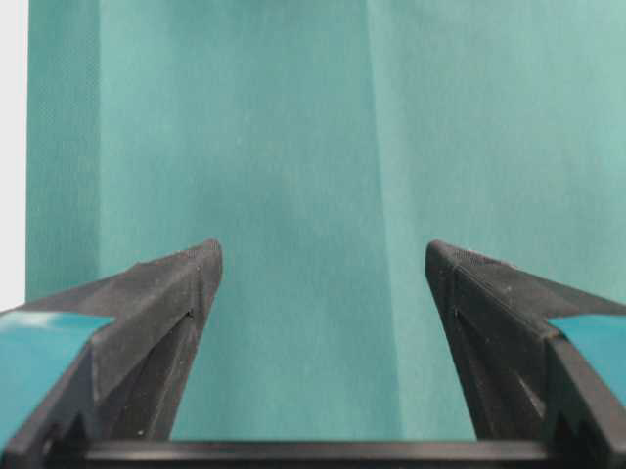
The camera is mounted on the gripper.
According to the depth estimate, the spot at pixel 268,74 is 25.5 cm from the camera.
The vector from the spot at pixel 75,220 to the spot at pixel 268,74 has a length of 9.5 cm.
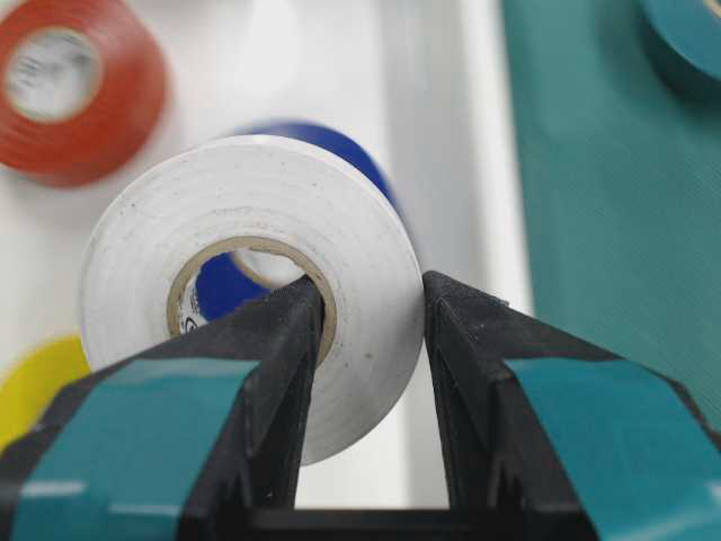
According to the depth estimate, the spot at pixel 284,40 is 27.2 cm from the camera.
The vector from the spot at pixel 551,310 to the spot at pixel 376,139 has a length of 8.4 cm.
